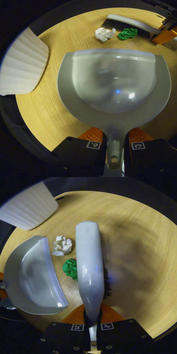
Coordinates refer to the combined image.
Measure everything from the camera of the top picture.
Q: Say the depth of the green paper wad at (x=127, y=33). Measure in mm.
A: Its depth is about 118 millimetres.
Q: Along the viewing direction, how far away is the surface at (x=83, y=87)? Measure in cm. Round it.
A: The camera is 15 centimetres from the surface at (x=83, y=87).
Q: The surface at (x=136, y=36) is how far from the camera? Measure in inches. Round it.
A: Approximately 5 inches.
